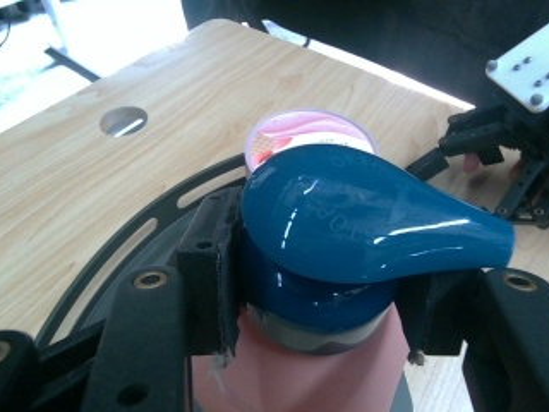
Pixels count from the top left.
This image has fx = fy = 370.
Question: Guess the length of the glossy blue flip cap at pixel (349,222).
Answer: Approximately 56mm.

